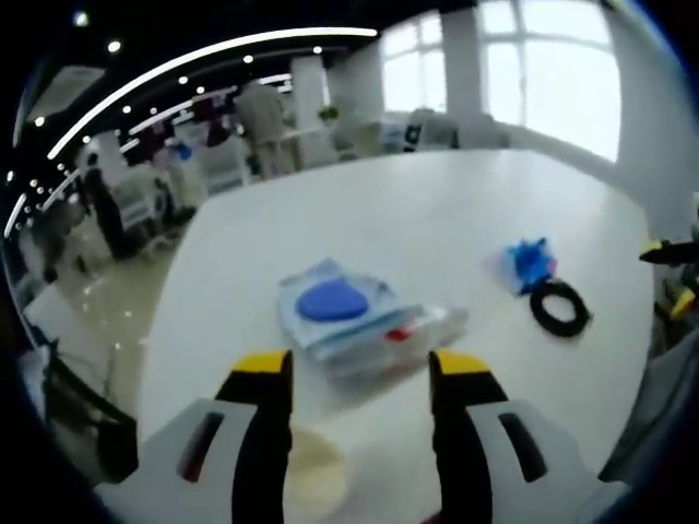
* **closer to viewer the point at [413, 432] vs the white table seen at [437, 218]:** the point at [413, 432]
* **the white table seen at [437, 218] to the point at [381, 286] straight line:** 11.4 inches
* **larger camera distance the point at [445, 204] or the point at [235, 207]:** the point at [235, 207]
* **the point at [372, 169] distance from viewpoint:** 33.3 inches
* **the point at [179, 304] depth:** 12.7 inches
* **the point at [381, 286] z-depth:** 10.9 inches
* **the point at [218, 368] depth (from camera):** 9.0 inches
